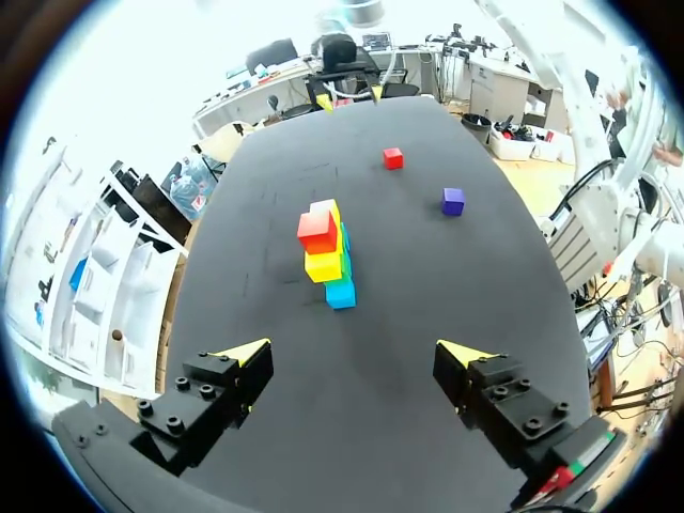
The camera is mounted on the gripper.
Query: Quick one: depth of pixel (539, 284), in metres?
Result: 0.240 metres
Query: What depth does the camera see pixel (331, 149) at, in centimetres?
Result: 48.5 centimetres
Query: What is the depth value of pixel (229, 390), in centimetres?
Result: 6.1 centimetres
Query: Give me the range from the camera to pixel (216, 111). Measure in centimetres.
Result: 223.6 centimetres
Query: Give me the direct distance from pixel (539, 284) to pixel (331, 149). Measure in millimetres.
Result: 500 millimetres
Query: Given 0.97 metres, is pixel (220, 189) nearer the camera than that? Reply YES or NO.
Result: YES
